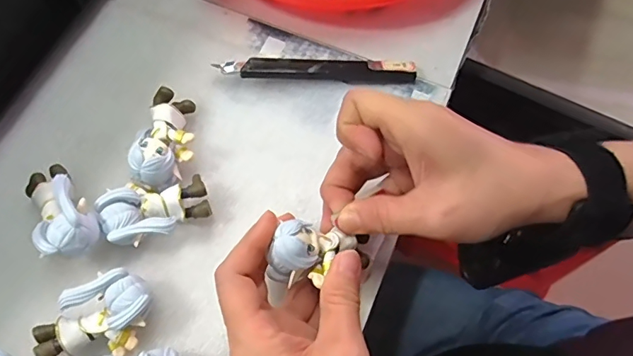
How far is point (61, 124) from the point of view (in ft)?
1.018

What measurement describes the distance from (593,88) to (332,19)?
1.520 feet

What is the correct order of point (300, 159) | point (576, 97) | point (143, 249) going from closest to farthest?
point (143, 249) < point (300, 159) < point (576, 97)

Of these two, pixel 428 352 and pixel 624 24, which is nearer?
pixel 428 352

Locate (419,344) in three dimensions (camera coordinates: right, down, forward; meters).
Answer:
(0.104, 0.170, 0.481)

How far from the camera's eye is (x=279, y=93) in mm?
327

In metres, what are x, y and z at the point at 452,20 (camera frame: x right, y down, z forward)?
(0.102, -0.118, 0.372)

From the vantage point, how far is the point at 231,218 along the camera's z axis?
0.949 ft

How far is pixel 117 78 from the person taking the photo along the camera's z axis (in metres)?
0.323

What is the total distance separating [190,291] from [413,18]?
255 mm

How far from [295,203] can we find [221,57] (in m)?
0.122

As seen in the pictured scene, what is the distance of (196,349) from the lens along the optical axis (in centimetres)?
25.4

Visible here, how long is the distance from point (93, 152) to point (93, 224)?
0.073m

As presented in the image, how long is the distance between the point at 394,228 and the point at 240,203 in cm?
10.4

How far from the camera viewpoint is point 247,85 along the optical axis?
32.7 cm

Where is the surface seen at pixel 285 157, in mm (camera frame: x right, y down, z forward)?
(-21, -13, 308)

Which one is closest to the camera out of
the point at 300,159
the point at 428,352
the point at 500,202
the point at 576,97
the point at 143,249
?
the point at 500,202

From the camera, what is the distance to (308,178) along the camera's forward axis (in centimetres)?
30.0

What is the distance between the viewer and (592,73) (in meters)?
0.697

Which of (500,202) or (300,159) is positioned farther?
(300,159)

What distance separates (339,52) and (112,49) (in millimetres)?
162

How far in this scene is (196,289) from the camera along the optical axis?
26.9 centimetres

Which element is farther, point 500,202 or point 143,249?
point 143,249
